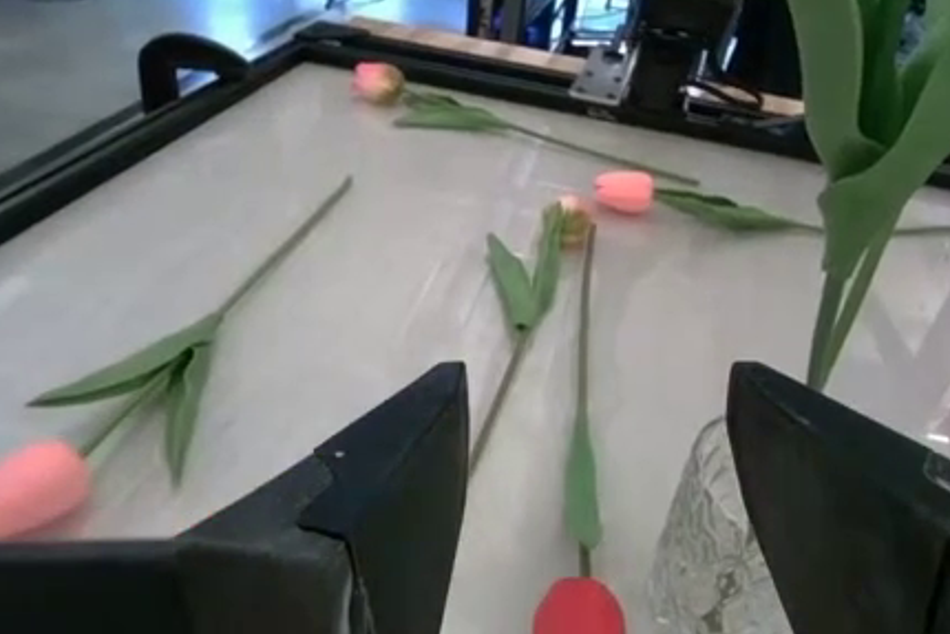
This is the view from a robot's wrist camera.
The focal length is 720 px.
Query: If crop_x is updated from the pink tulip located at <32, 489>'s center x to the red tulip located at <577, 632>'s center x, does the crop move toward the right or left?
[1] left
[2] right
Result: 2
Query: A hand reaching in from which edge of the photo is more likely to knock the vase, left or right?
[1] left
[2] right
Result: 2
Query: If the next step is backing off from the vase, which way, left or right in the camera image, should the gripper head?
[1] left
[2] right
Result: 1
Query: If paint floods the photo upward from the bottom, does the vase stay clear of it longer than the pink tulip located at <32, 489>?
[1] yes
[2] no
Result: 2
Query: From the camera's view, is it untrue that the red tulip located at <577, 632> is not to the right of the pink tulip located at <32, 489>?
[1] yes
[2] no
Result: 1
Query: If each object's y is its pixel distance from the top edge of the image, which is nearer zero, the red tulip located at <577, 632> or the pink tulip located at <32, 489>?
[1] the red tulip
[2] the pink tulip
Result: 2
